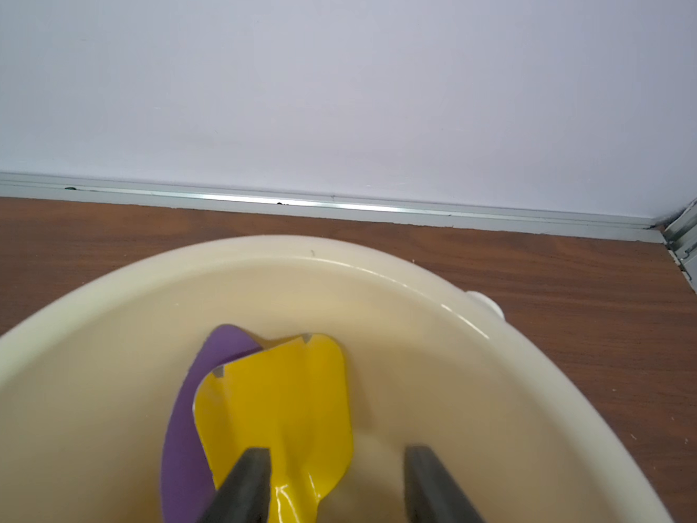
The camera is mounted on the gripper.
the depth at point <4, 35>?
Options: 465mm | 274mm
274mm
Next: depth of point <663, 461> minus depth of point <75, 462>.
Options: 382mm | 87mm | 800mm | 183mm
183mm
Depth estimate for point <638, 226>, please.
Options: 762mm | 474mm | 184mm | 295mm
474mm
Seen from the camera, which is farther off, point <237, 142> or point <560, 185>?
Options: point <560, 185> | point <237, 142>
point <560, 185>
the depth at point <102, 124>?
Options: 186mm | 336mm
336mm
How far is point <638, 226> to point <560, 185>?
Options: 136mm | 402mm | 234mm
136mm
